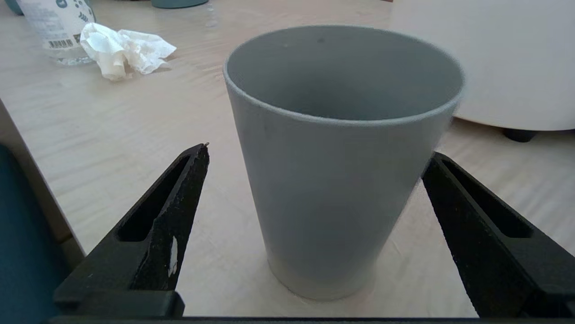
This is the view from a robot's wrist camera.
Question: Between point 243,181 and point 134,215, which is further from where the shot was taken?
Answer: point 243,181

Question: Between point 514,47 and the grey-blue cup at 333,188, which is further from where the shot was taken?
Answer: point 514,47

Question: Between point 541,145 and point 24,101, which is further from where the shot was taken?
Answer: point 24,101

Question: Between point 483,310 and point 348,245, which is further from where the shot was taken?
Answer: point 348,245

Question: What's the 3D distance point 24,101 to the grey-blue cup at 333,188, in mm? A rough figure will do.
Answer: approximately 377 millimetres

